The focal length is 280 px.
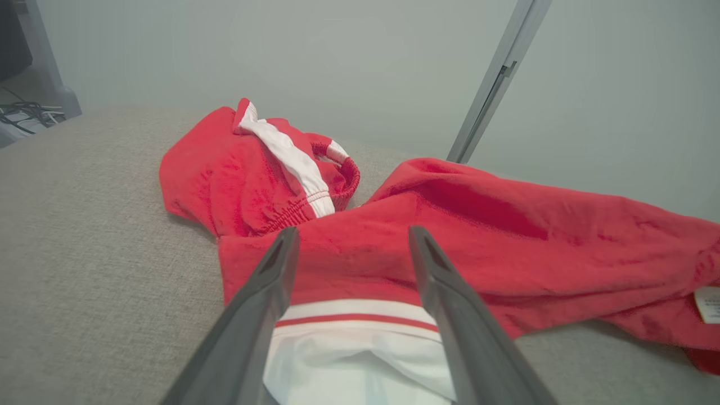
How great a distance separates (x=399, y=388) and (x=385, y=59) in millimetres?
592

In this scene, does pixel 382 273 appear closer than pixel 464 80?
Yes

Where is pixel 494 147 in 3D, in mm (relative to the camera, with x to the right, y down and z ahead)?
(355, -132, 726)

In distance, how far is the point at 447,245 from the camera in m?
0.167

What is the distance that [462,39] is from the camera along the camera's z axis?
564 millimetres

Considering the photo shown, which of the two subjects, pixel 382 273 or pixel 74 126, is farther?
pixel 74 126

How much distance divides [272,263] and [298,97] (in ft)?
1.994

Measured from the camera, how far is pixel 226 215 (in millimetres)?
183

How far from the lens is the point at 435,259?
85 mm

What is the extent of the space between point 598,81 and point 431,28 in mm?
419

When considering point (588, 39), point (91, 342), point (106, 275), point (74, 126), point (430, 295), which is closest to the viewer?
point (430, 295)

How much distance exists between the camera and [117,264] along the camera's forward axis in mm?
167

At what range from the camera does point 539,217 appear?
187mm

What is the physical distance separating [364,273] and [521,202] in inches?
4.56

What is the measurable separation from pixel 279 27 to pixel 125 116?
0.342 metres

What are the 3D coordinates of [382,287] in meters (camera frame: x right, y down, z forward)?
(0.013, 0.051, 0.156)

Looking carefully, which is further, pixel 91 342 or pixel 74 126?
pixel 74 126

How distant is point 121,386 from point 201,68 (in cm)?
63.4

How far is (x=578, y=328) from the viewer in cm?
20.2

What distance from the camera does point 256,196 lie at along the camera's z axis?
18.6 centimetres

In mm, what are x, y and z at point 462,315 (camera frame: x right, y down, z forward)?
(25, 29, 67)

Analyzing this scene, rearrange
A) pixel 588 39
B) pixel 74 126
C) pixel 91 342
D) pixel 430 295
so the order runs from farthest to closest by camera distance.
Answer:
1. pixel 588 39
2. pixel 74 126
3. pixel 91 342
4. pixel 430 295

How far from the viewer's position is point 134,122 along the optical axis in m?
0.326
